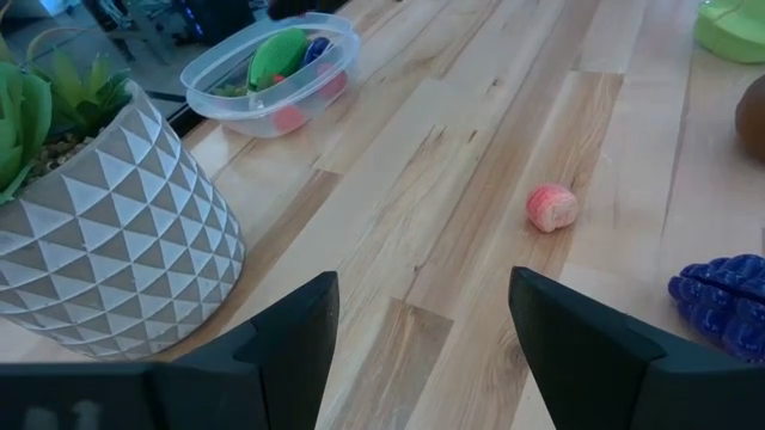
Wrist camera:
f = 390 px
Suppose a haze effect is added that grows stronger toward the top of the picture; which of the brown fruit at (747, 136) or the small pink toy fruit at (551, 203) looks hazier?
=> the brown fruit
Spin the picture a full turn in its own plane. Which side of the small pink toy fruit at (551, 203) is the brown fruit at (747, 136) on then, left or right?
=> right
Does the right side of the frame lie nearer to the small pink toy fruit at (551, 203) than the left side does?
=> yes
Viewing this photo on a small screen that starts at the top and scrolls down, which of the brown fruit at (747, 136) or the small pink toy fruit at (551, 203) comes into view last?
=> the small pink toy fruit
